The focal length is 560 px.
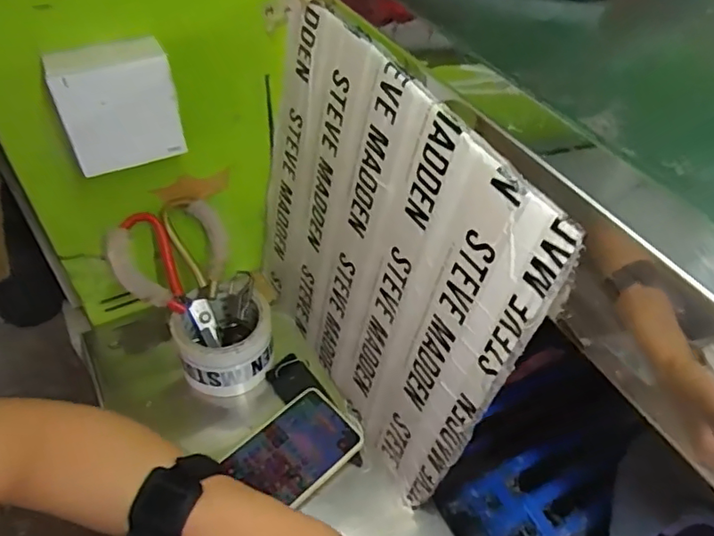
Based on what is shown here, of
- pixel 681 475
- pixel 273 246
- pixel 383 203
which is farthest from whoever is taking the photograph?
pixel 273 246

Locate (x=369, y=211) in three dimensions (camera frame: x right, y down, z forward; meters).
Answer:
(0.010, -0.046, 0.453)

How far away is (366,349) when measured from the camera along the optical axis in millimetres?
514

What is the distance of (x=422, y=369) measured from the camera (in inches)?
17.25

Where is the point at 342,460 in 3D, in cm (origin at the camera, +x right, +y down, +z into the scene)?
(-1.4, 17.9, 52.0)

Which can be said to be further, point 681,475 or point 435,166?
point 681,475

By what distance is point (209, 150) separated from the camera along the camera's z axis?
22.41 inches

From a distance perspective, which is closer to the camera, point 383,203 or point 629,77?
point 383,203

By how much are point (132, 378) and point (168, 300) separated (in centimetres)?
20.4

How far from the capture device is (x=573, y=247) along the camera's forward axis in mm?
292

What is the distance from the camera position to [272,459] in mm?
517

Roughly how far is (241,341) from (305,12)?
0.988 feet

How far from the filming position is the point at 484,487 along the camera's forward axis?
56.5 centimetres

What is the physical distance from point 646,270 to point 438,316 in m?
0.253

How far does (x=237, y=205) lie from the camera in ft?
2.058

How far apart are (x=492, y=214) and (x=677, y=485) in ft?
1.164

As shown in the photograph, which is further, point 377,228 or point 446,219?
point 377,228

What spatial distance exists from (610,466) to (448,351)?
11.42 inches

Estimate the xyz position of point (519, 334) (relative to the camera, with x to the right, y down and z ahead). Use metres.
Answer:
(0.098, 0.040, 0.338)

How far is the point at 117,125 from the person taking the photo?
0.431 metres

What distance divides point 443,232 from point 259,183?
30.5cm

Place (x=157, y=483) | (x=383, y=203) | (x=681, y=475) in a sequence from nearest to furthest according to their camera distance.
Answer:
(x=157, y=483)
(x=383, y=203)
(x=681, y=475)

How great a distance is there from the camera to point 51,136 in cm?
47.1
